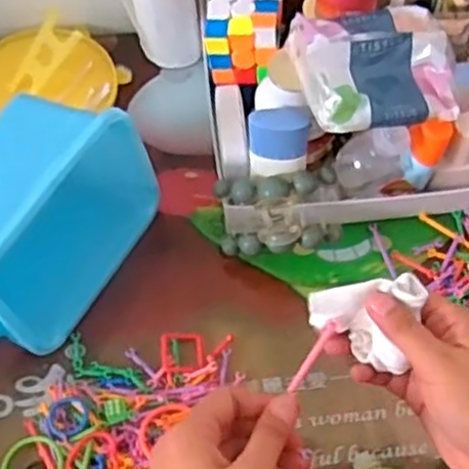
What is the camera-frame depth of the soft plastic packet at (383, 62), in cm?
53.6
